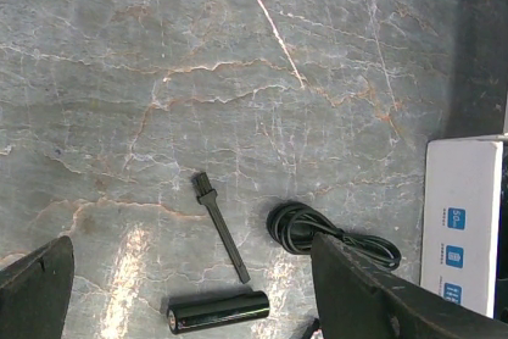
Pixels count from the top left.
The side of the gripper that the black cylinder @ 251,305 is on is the right.
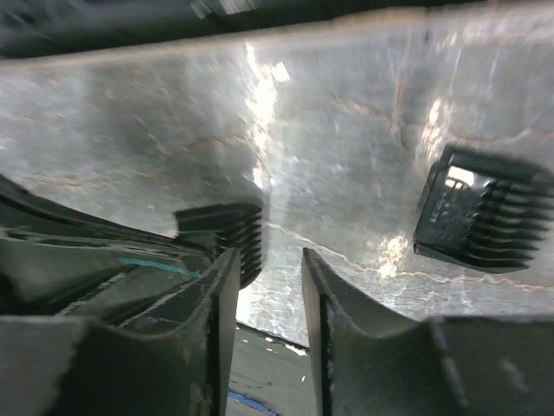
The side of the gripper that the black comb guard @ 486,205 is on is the right.
